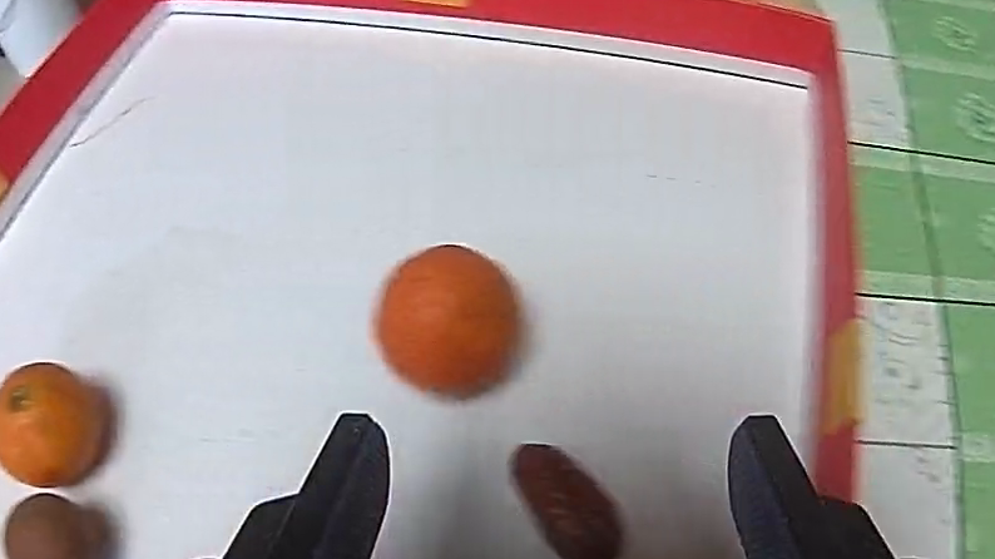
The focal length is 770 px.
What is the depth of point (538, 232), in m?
0.209
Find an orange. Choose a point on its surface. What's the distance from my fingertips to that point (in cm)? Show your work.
Where the fingertips would meet: at (557, 430), depth ≈ 13.1 cm
Orange: at (444, 330), depth ≈ 15.8 cm
Ahead = object depth - fingertip depth = 15.8 - 13.1 = 2.7 cm
Right of the fingertips ≈ -2.4 cm
Down from the fingertips ≈ -1.4 cm
Total distance = √(ahead² + right² + down²) = √(2.7² + (-2.4)² + (-1.4)²) = 3.9 cm
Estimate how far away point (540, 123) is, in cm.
23.5
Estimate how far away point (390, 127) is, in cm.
23.4
